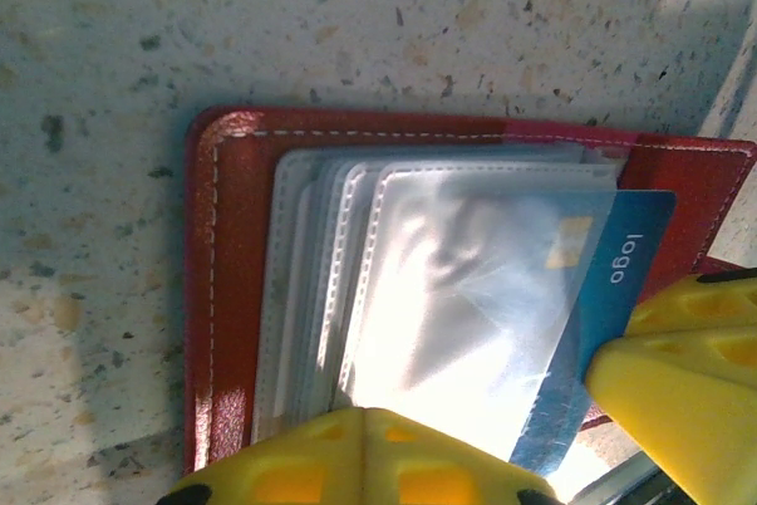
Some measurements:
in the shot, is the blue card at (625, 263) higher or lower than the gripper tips higher
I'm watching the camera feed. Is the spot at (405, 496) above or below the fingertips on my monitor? below
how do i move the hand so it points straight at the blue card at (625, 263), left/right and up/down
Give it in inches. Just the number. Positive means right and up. 2.3, 0.9
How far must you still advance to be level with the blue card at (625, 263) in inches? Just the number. 1.1
